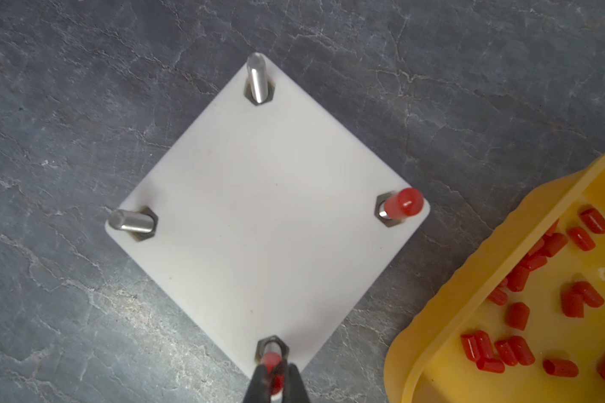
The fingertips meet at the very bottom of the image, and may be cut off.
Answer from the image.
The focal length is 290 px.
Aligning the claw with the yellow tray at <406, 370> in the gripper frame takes 8 cm to the right and 6 cm down.
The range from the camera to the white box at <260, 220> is 13 cm.
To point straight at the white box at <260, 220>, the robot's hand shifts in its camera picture up.
